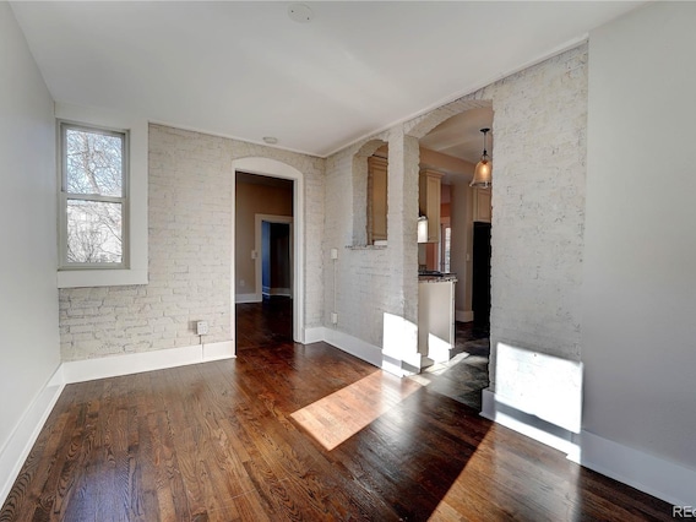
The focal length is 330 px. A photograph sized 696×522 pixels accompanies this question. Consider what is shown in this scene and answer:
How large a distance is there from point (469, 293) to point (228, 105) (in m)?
5.24

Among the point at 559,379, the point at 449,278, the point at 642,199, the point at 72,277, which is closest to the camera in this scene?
the point at 642,199

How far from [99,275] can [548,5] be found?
4.34 metres

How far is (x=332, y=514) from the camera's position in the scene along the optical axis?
5.45 ft

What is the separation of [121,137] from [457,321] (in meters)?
5.88

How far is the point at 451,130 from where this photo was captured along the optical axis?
443 centimetres

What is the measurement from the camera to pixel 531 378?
2380 mm

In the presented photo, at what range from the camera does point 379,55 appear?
2.40 metres

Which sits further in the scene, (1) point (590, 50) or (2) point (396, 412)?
(2) point (396, 412)

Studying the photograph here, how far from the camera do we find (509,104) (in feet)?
8.38

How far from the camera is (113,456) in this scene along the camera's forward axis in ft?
7.16

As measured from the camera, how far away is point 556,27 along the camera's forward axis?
203cm

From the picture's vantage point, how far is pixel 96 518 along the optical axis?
1.66 metres

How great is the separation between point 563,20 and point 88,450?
13.4ft

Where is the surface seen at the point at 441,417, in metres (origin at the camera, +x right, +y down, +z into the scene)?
(0.76, 1.26, 2.64)

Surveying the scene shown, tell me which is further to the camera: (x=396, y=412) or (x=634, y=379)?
(x=396, y=412)

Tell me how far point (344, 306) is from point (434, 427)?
90.2 inches

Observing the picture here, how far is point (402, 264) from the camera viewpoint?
359 centimetres

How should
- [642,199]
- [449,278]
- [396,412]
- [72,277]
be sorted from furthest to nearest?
[449,278], [72,277], [396,412], [642,199]

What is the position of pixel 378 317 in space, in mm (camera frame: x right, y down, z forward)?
(367, 683, 3947)

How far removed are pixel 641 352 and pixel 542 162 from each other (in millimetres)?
1361

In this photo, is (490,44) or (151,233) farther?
(151,233)

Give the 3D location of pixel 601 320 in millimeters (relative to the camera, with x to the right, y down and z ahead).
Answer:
(1577, 370, 1996)
